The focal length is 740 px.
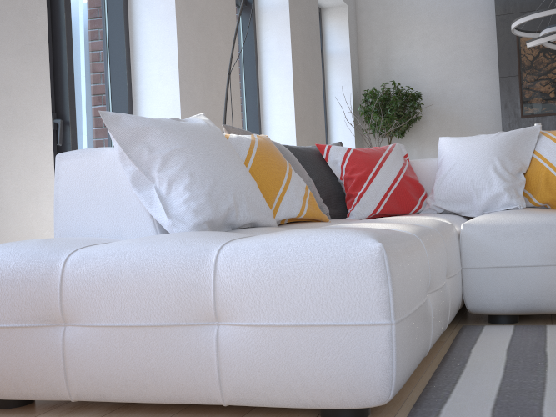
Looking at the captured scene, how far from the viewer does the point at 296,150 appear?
12.1 ft

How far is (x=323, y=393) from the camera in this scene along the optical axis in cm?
162

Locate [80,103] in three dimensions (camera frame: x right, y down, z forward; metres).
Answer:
(-1.19, -0.63, 4.50)

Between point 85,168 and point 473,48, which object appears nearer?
point 85,168

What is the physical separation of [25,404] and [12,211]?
136 centimetres

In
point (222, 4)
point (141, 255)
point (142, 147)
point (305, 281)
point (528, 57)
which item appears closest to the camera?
point (305, 281)

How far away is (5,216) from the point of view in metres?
3.16

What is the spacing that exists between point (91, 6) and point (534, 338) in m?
3.44

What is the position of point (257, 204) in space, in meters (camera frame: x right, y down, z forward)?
(-0.07, -0.01, 2.49)

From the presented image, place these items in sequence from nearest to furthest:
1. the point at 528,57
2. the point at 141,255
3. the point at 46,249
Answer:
the point at 141,255 → the point at 46,249 → the point at 528,57

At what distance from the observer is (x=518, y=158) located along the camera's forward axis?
11.2ft

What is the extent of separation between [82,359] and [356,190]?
75.9 inches

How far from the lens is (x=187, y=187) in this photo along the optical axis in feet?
7.43

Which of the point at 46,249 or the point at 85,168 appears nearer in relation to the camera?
the point at 46,249

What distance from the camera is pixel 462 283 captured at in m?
2.83

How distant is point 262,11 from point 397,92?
8.31ft

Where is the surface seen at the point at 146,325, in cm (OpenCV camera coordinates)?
(-31, 27, 175)

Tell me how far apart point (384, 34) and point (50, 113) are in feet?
21.6

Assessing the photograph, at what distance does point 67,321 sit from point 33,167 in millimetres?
1670

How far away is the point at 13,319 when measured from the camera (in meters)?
1.88

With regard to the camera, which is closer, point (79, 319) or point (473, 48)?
point (79, 319)

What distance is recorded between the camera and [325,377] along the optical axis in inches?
63.4

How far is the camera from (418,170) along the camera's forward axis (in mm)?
3794
